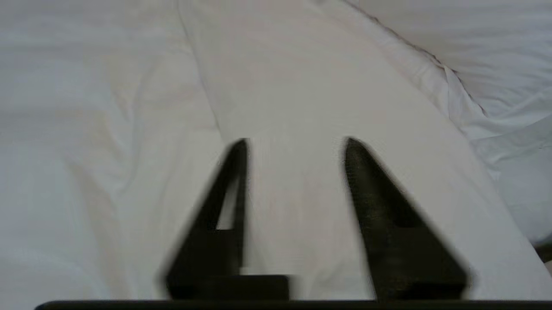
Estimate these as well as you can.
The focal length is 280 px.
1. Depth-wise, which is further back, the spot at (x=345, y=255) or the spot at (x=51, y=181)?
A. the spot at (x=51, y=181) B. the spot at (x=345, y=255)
A. the spot at (x=51, y=181)
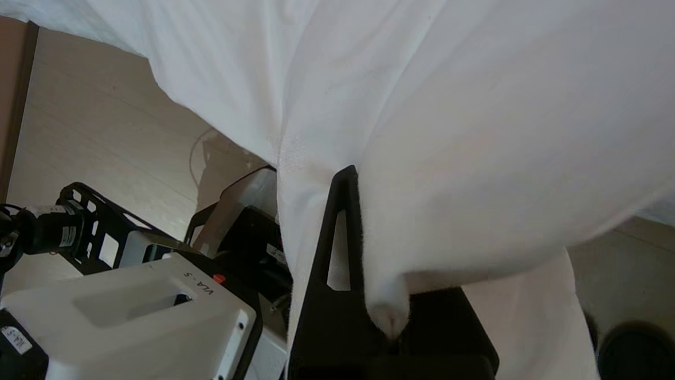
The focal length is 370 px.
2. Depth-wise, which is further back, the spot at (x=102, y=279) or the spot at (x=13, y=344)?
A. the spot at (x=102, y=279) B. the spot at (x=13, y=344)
A. the spot at (x=102, y=279)
